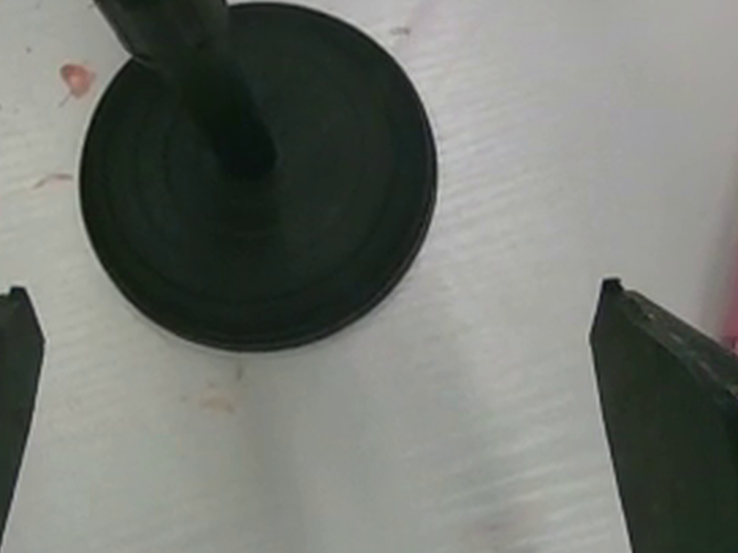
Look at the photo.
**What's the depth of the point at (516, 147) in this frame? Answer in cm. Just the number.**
32.7

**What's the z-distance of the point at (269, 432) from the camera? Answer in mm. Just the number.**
314

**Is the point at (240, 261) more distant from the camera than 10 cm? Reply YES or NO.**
YES

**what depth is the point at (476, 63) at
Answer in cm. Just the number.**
33.4

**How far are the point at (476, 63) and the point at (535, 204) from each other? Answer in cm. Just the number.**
5.0

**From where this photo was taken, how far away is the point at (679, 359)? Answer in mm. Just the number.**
116

